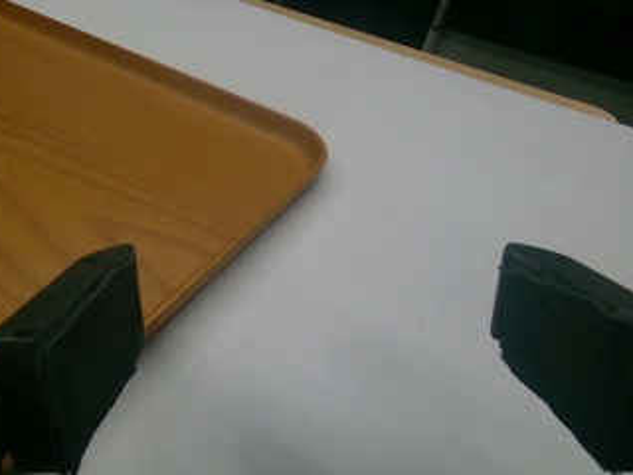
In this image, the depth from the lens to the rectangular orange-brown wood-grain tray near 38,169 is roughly 0.198 m.
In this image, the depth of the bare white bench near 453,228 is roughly 0.238 m.
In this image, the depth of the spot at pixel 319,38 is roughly 0.419 m.
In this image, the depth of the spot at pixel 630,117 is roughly 1.510 m.
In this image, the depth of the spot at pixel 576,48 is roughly 1.628 m.
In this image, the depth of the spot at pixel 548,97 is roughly 0.457 m.
